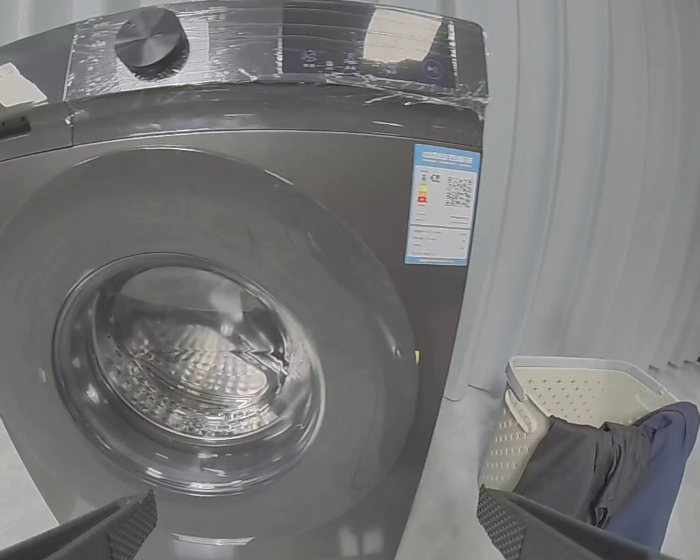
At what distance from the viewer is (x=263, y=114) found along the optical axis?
263 mm

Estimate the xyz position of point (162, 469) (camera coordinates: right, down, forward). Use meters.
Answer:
(-0.237, 0.240, 0.355)

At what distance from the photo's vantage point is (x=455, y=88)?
0.915ft

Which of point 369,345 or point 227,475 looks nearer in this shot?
point 369,345

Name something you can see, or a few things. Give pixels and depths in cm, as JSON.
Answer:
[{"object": "basket", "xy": [574, 406], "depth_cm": 72.8}, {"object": "washing machine", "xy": [206, 267], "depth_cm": 29.2}]

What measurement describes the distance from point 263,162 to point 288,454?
31.0 cm

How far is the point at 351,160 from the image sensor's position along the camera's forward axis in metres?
0.289

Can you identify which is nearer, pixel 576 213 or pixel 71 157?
pixel 71 157

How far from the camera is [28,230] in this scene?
0.233 m

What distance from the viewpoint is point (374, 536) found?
44.5 cm

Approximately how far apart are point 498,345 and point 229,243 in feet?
3.417

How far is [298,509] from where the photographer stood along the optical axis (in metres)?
0.350

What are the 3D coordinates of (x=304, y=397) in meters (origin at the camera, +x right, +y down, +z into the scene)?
(-0.046, 0.122, 0.339)

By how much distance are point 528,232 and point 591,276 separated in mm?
389

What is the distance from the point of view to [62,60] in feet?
0.697

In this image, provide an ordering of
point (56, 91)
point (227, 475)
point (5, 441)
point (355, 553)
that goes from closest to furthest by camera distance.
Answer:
1. point (56, 91)
2. point (227, 475)
3. point (355, 553)
4. point (5, 441)

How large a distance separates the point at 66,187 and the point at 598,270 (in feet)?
4.698

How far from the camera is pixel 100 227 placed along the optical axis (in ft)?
0.829
